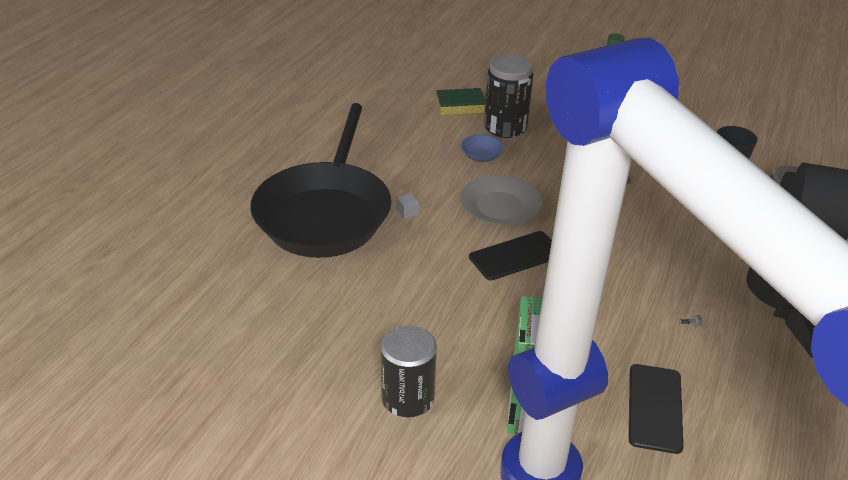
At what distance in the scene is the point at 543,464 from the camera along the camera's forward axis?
3.463 feet

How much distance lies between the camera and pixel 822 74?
1.98 meters

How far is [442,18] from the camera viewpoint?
2.16 metres

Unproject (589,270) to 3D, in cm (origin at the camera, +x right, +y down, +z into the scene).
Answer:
(16.3, 3.0, 85.5)

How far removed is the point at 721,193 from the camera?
66.4cm

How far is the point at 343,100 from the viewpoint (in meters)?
1.84

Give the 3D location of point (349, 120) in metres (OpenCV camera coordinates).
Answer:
(-0.142, -0.227, 1.655)

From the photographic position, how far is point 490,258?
56.63 inches

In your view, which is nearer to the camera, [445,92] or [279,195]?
[279,195]

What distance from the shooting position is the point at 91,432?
1.16 metres

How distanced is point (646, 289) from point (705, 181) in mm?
751

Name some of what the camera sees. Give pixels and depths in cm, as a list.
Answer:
- can (408, 371): 112.3 cm
- sponge (460, 101): 179.8 cm

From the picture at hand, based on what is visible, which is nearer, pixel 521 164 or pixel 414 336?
pixel 414 336

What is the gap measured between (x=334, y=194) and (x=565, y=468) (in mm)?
698

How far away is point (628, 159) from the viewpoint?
0.78m

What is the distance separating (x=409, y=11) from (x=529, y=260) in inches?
39.00

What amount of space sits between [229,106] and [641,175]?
848 mm
